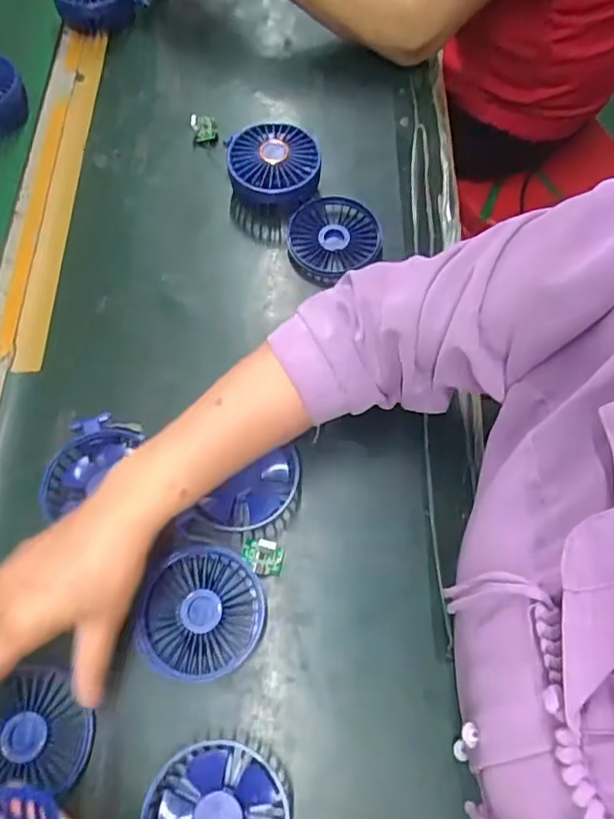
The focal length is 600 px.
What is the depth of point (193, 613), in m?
0.422
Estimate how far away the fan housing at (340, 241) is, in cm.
56.6
